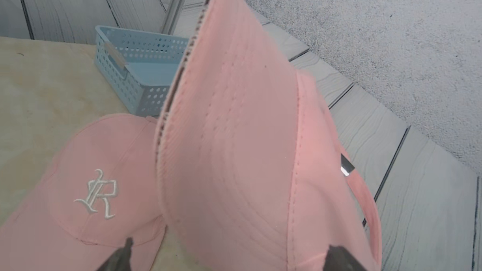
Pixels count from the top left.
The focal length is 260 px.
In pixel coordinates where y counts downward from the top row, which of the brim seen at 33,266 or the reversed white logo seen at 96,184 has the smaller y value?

The reversed white logo.

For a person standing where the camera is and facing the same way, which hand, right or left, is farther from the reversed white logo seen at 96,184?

Right.

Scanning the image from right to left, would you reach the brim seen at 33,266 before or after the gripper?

After.

